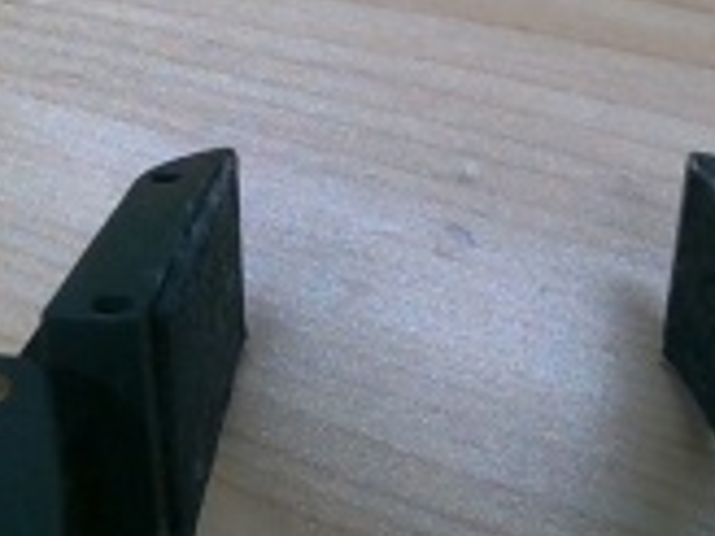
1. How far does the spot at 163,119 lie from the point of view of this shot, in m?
0.122
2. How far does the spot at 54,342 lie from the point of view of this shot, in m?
0.068
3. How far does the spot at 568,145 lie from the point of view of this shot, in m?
0.119
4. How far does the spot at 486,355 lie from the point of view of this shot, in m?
0.107
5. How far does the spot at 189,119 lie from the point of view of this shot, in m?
0.122
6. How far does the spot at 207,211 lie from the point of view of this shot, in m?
0.084
